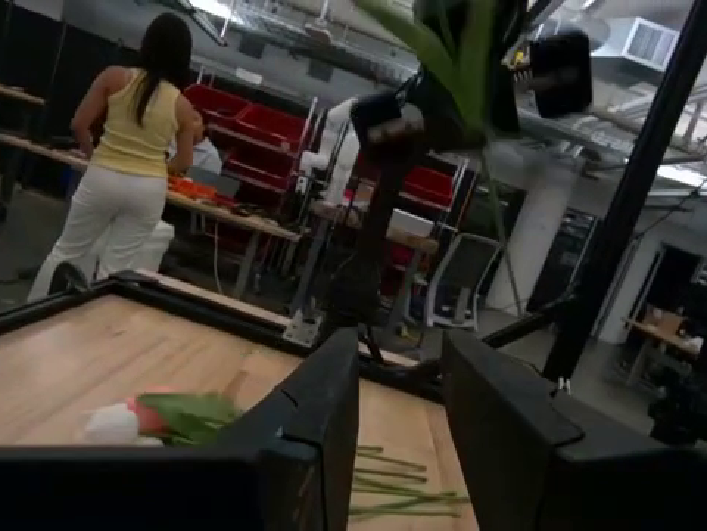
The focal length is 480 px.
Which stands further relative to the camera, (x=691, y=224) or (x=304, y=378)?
(x=691, y=224)

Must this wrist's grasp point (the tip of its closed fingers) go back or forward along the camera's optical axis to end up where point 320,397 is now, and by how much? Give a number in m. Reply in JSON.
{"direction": "back", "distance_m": 0.038}

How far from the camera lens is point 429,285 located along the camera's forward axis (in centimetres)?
317.3

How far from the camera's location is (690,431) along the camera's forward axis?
78.4 centimetres

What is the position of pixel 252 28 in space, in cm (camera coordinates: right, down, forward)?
(-94.5, -221.6, 448.0)

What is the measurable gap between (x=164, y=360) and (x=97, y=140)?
1.83m

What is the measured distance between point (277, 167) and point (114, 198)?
1797 mm

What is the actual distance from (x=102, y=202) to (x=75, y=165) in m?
0.73

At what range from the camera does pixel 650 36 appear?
3336mm

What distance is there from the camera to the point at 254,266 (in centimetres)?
330.5

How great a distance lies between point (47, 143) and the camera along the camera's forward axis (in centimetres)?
285.8

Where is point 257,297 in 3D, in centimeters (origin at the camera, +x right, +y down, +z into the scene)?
(-70.7, 23.3, 351.5)

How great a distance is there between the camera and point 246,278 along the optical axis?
3293 millimetres

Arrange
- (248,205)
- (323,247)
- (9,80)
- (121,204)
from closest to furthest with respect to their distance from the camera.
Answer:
(121,204) → (323,247) → (248,205) → (9,80)

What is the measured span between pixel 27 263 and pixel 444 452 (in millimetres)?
3111

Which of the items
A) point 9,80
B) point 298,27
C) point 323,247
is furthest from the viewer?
point 298,27

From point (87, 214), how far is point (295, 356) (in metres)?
1.72

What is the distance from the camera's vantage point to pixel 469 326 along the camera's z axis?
3371 mm

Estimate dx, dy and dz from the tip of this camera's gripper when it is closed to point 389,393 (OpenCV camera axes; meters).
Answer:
(0.045, 0.181, 0.641)

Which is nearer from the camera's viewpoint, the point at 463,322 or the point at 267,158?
the point at 463,322

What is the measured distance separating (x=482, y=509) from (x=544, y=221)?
5581mm

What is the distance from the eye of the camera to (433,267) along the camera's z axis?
3.21m

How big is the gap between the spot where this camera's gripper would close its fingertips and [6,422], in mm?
437

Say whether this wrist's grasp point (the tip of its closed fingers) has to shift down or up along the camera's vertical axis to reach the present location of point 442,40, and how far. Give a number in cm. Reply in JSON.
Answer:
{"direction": "up", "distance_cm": 19.2}

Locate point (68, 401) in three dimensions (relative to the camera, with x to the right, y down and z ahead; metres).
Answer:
(-0.274, 0.131, 0.457)

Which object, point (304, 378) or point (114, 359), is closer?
point (304, 378)

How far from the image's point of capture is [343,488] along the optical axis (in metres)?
0.08
